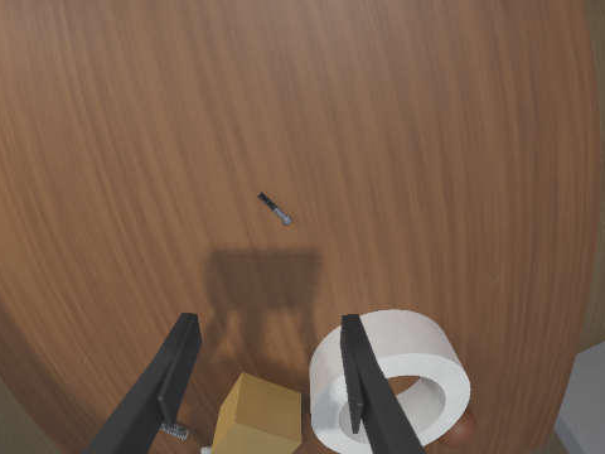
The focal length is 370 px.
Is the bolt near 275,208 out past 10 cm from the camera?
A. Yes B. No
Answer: A
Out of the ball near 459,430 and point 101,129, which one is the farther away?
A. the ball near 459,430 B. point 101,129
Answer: A
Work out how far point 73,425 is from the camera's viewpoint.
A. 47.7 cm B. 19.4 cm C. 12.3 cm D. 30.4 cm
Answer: D
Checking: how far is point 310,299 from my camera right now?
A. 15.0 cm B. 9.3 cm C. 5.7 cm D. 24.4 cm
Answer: D
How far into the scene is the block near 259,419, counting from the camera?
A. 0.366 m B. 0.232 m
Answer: B
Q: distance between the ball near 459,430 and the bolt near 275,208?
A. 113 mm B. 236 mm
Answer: B
